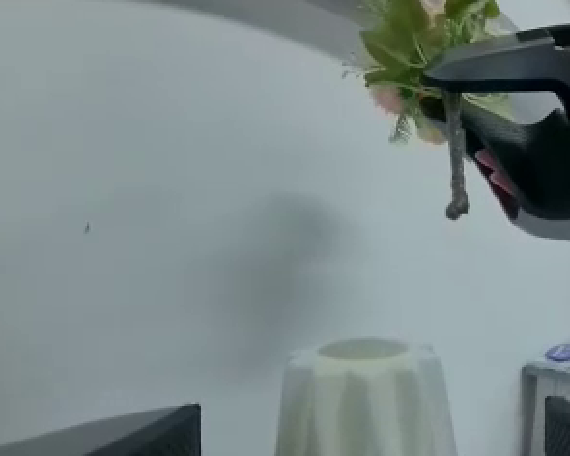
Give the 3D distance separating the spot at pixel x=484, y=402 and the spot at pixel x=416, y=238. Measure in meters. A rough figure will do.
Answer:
0.39 m
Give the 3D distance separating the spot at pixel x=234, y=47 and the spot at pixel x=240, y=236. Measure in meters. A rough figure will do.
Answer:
0.25 m
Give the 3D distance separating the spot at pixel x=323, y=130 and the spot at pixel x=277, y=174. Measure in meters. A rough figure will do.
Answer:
0.10 m
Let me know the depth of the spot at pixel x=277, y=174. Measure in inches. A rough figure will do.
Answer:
14 in
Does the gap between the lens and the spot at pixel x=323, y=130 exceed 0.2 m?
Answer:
yep
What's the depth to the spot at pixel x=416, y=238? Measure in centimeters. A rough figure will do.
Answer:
43 cm
